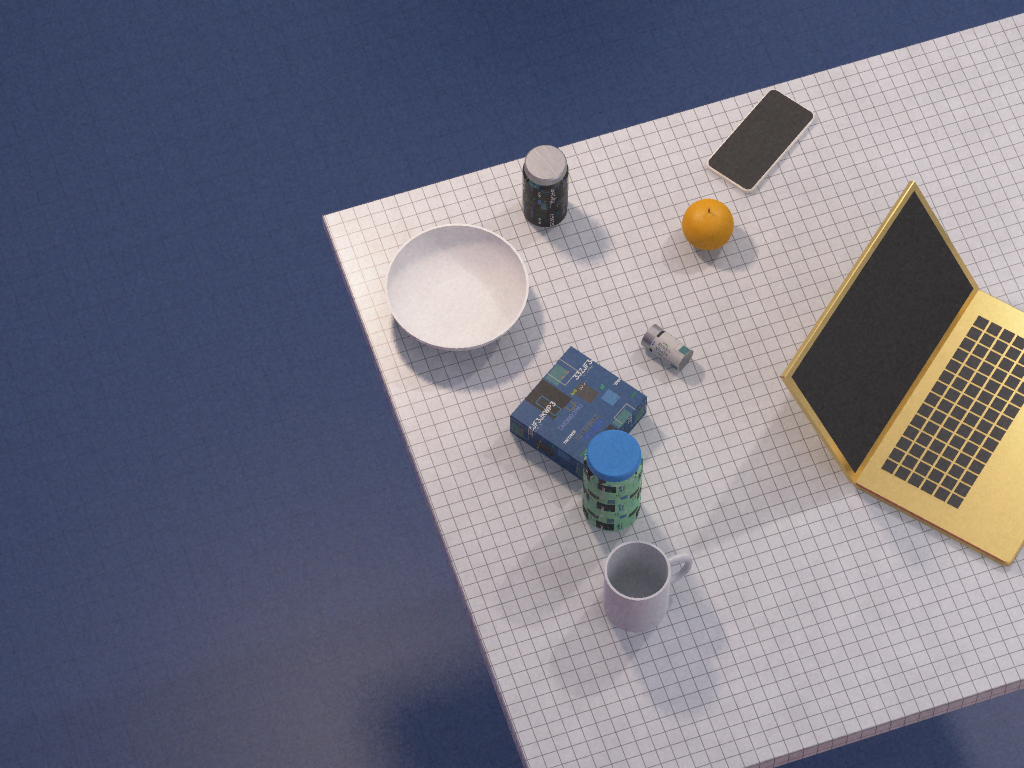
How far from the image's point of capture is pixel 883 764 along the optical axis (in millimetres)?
5836

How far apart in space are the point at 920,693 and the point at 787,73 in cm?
172.0

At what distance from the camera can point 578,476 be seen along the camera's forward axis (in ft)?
16.669

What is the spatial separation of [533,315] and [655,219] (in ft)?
0.716

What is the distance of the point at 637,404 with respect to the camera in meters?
5.086

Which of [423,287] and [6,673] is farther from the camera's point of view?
[6,673]

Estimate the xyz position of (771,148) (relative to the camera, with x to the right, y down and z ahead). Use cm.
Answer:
(34.6, -31.4, 531.5)

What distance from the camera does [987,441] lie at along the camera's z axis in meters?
5.097

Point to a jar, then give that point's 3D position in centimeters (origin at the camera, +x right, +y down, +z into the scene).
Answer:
(612, 481), at (12.4, 12.1, 492.8)

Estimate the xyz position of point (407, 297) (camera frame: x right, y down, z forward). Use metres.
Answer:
(-0.136, -0.113, 5.199)

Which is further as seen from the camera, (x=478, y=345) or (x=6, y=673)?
(x=6, y=673)

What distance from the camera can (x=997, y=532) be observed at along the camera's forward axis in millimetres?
5036

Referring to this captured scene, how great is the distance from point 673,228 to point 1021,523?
618 mm

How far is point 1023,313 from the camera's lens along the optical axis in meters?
5.189

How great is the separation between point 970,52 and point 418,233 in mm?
810

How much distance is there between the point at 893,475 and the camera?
507.5cm

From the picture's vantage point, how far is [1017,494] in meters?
5.062
